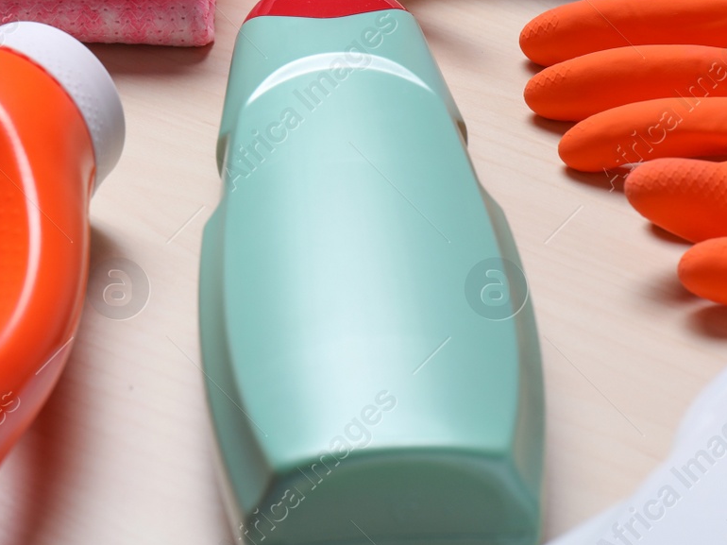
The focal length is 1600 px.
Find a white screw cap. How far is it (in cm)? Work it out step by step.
Pixel: (71, 80)
Edge pixels: (20, 20), (123, 150)
Apparent size = sqrt((123 - 20)^2 + (150 - 20)^2) = 166 px
Actual size: about 5.9 cm
Distance = focal length * actual size / apparent size = 1600 * 5.9 / 166 = 56.9 cm
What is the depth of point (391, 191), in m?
0.519
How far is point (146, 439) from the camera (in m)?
0.541
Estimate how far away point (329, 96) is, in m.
0.552
